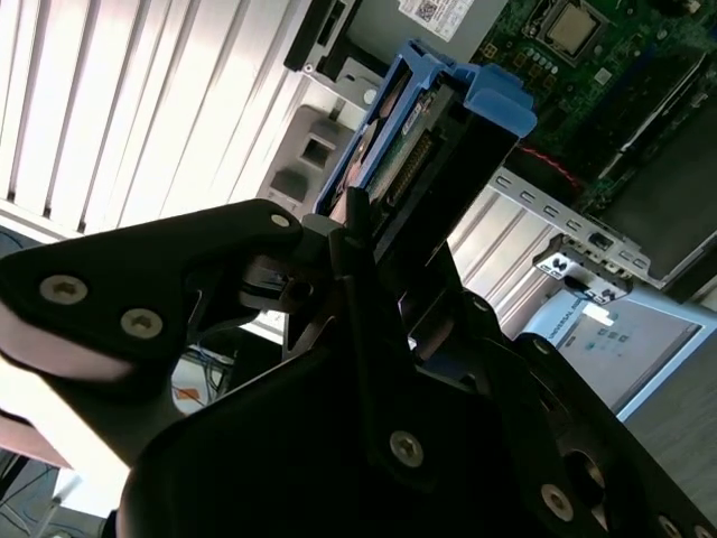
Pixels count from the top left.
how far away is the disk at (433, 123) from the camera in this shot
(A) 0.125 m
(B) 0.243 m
(A)
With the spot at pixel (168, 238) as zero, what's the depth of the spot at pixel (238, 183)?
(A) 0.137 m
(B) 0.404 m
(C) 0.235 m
(B)
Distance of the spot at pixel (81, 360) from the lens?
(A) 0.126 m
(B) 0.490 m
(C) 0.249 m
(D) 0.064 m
(D)
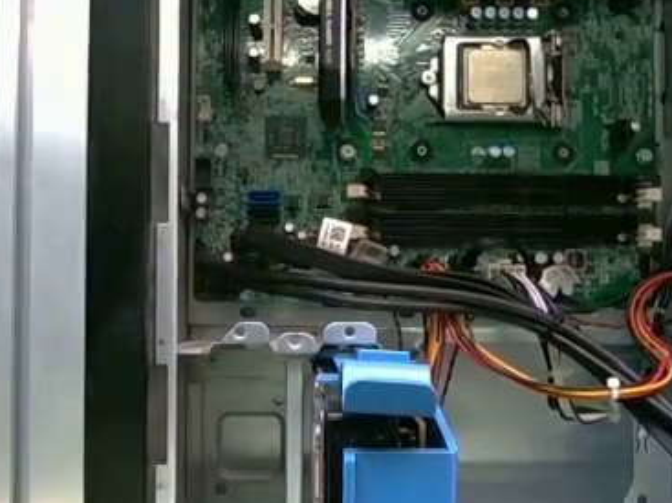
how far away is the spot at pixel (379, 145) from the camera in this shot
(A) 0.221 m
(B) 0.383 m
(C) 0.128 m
(B)
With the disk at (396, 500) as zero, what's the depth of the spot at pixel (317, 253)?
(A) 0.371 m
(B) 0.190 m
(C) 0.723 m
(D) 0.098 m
(B)
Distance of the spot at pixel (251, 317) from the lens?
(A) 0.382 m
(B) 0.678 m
(A)
